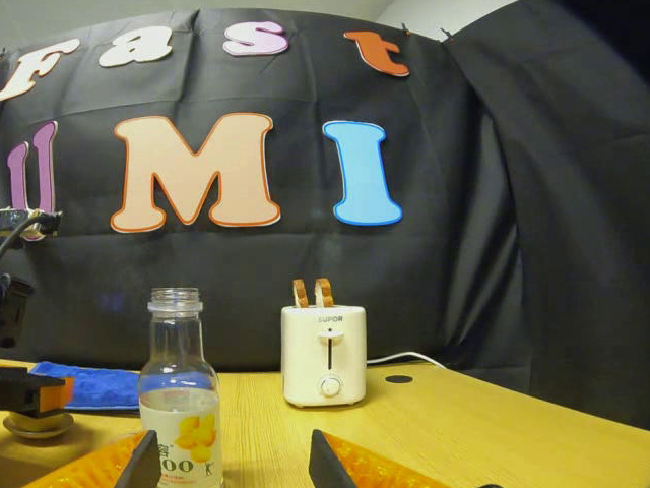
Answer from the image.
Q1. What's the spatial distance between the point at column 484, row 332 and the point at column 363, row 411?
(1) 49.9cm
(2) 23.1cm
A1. 1

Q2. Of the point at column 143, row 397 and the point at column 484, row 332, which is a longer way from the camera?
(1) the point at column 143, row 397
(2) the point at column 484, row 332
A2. 2

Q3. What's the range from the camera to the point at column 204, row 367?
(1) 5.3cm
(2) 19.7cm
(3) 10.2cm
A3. 2

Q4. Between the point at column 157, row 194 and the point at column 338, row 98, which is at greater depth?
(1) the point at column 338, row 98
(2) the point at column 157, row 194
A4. 1

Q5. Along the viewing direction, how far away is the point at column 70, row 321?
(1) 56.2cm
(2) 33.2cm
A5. 1

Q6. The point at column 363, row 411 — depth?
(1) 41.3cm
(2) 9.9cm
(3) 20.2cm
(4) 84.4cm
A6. 1

